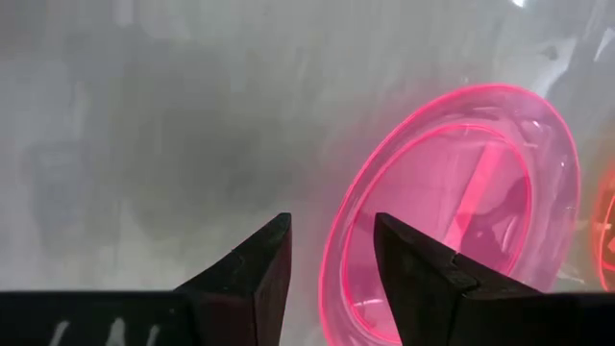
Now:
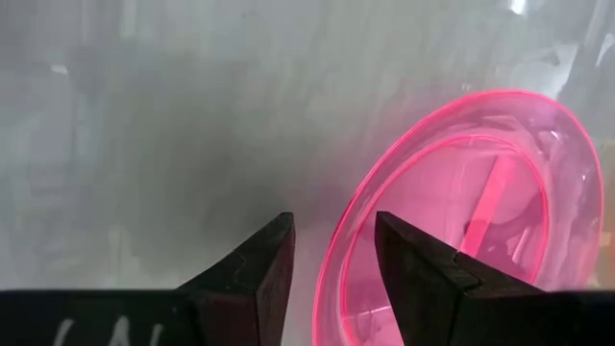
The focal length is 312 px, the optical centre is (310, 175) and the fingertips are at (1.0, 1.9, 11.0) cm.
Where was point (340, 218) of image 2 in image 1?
[339, 206]
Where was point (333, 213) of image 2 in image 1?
[332, 201]
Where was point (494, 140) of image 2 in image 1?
[484, 130]
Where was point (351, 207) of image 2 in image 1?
[349, 194]
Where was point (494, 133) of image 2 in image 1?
[483, 122]
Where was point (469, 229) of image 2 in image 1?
[457, 214]
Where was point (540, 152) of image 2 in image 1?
[526, 143]
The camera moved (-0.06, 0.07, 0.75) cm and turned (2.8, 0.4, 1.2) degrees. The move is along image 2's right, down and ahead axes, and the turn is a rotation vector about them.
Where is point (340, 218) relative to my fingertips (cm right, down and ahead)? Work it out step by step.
Match in image 1: (339, 206)
Lens distortion: small
With the camera's turn undone = (339, 206) rotated by (-2.8, -0.4, -1.2) degrees = (338, 221)
Shift in y = 221 − 218 = 3 px, too small to triangulate
Estimated depth ≈ 12.2 cm
Right of the camera = (x − centre x) × depth ÷ focal length = (340 − 310) × 12.2 ÷ 312 = 1.2 cm
Down from the camera = (y − centre y) × depth ÷ focal length = (218 − 175) × 12.2 ÷ 312 = 1.7 cm
From the fingertips = (right, down, depth) − fingertips = (1.2, 1.7, 12.2) − (1.0, 1.9, 11.0) = (0.2, -0.2, 1.2) cm
Is that point where the fingertips would close? maybe
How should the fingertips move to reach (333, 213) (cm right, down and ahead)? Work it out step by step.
Match in image 1: (332, 201)
Lens distortion: small
With the camera's turn undone = (332, 201) rotated by (-2.8, -0.4, -1.2) degrees = (331, 216)
Shift in y = 216 − 213 = 3 px, too small to triangulate
Estimated depth ≈ 12.1 cm
Right of the camera = (x − centre x) × depth ÷ focal length = (333 − 310) × 12.1 ÷ 312 = 0.9 cm
Down from the camera = (y − centre y) × depth ÷ focal length = (213 − 175) × 12.1 ÷ 312 = 1.5 cm
From the fingertips = (right, down, depth) − fingertips = (0.9, 1.5, 12.1) − (1.0, 1.9, 11.0) = (-0.1, -0.4, 1.1) cm
Is that point where the fingertips would close? maybe
